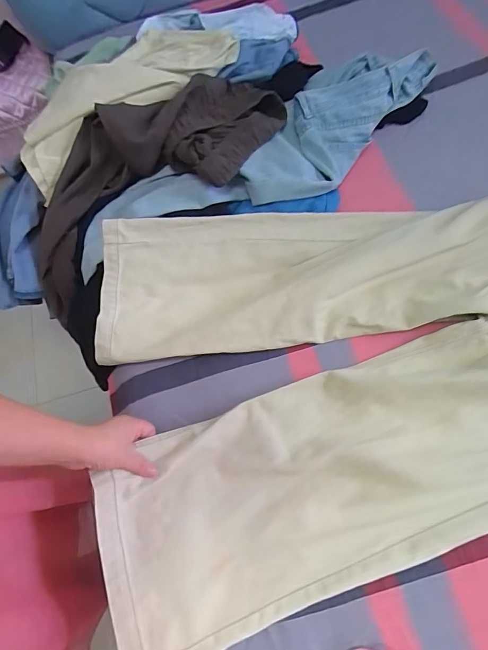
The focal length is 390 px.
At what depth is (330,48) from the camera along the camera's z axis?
98.7cm

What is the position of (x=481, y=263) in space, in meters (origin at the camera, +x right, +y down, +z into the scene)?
(0.383, -0.099, 0.625)

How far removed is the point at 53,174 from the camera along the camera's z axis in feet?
2.429

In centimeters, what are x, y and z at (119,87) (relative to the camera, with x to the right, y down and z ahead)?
(-22.0, -41.9, 68.4)

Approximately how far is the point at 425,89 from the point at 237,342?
0.652 metres

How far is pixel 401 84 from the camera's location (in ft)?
2.384

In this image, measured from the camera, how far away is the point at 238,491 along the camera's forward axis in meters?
0.541

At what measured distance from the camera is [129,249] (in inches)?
26.83

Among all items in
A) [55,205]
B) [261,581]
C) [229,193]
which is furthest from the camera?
[55,205]

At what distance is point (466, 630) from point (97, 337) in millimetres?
649

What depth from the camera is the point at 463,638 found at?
1.541 feet

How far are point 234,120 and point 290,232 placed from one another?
0.229 m

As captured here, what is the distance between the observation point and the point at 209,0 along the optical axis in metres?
0.960

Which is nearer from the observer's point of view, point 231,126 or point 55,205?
point 231,126

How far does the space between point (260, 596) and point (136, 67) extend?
34.83 inches

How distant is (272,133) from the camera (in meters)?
0.707

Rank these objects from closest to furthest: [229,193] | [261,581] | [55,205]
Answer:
1. [261,581]
2. [229,193]
3. [55,205]

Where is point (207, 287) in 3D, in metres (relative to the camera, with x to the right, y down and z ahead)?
(-0.065, -0.066, 0.683)

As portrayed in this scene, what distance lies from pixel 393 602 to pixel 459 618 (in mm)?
78

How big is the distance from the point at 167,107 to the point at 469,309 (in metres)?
0.623

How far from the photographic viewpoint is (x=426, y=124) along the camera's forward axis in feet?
2.569

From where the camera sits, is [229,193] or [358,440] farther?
[229,193]
